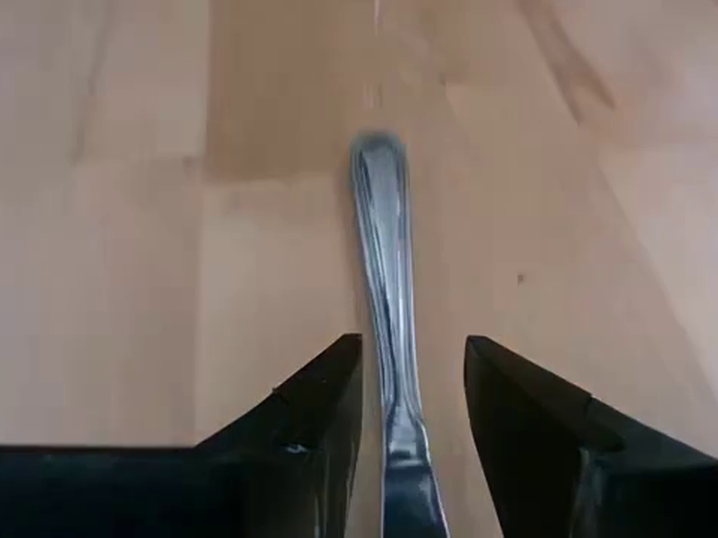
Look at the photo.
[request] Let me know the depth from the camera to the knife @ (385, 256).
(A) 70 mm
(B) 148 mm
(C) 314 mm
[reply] (B) 148 mm
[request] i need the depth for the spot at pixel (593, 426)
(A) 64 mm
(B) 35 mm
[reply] (A) 64 mm
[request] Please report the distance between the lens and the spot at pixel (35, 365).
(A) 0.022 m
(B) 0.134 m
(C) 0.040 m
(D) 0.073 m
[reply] (B) 0.134 m
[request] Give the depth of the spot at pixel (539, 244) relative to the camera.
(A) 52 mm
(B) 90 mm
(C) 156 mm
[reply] (C) 156 mm
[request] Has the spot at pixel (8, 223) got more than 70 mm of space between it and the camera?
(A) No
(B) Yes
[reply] (B) Yes
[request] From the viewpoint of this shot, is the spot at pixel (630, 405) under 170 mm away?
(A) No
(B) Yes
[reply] (B) Yes
